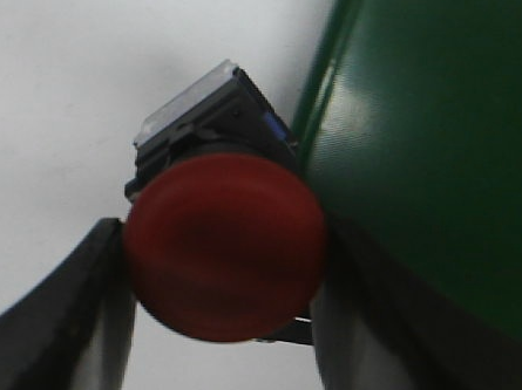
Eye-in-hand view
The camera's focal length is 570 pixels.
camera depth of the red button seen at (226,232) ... 10.6 centimetres.
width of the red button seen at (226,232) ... 3.8 centimetres.
